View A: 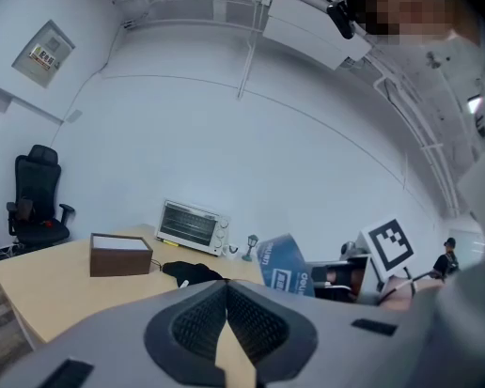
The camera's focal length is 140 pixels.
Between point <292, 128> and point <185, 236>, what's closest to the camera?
point <185, 236>
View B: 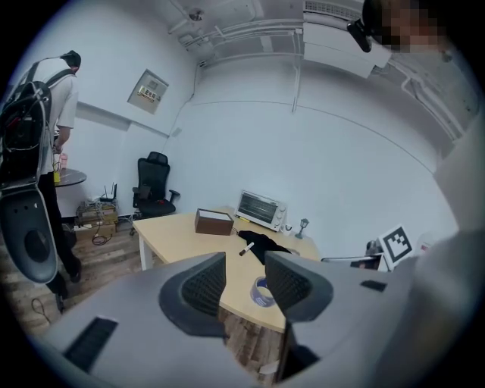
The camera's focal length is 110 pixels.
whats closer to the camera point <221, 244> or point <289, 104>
point <221, 244>
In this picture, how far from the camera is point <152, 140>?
1433 millimetres
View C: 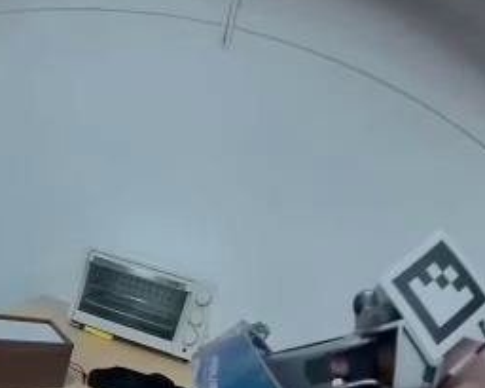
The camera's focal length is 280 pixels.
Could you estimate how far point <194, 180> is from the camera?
1143 millimetres
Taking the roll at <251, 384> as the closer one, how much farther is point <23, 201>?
857 millimetres
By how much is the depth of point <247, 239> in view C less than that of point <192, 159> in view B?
434 millimetres
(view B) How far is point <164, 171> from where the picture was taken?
1627 millimetres
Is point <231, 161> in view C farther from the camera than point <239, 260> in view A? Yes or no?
yes
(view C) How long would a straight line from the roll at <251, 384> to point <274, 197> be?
1075 millimetres
